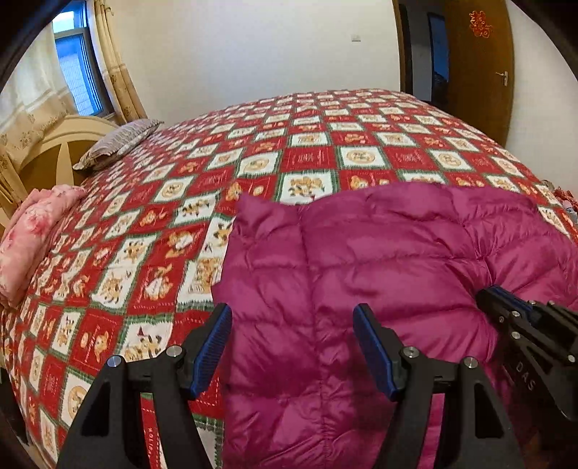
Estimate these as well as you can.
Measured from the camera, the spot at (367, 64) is 147.4 centimetres away.
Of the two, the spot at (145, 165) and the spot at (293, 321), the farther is the spot at (145, 165).
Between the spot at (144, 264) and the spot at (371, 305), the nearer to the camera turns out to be the spot at (371, 305).
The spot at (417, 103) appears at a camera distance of 67.9 centimetres.
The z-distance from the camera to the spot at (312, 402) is 11.0 centimetres.
